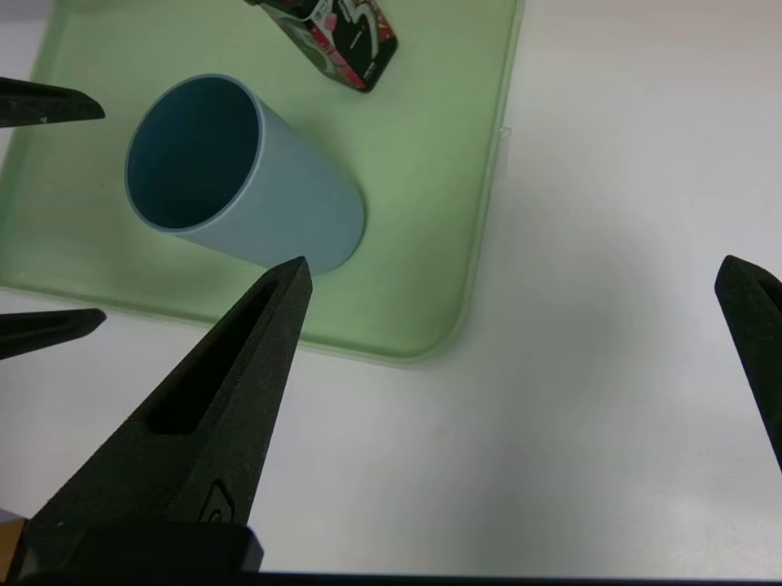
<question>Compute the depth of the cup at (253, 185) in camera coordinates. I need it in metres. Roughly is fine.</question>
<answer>It's 0.21 metres away.</answer>
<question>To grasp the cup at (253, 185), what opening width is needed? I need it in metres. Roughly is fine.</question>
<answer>That'd be about 0.07 metres.</answer>
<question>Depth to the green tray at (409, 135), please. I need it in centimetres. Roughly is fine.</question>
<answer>About 31 centimetres.</answer>
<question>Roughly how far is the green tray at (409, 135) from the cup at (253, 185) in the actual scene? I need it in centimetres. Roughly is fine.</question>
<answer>The distance is about 13 centimetres.</answer>
